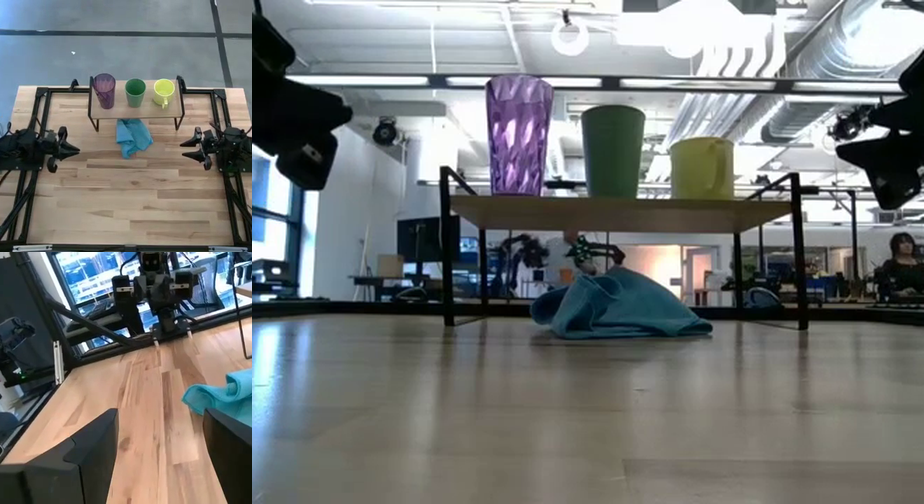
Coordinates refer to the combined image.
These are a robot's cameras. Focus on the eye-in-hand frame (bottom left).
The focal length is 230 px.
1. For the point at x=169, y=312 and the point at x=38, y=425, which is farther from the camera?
the point at x=169, y=312
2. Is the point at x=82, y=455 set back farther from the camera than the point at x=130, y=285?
nope
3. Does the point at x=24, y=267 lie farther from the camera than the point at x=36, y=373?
nope
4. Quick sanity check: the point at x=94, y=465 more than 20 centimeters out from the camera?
nope
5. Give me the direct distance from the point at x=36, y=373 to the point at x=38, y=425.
42.1 centimeters
